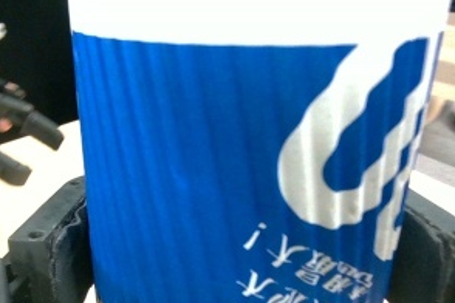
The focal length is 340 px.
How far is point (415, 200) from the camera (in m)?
0.07
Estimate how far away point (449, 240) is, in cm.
6.3
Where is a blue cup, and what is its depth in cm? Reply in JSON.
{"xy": [229, 177], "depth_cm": 4.6}
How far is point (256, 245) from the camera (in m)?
0.05
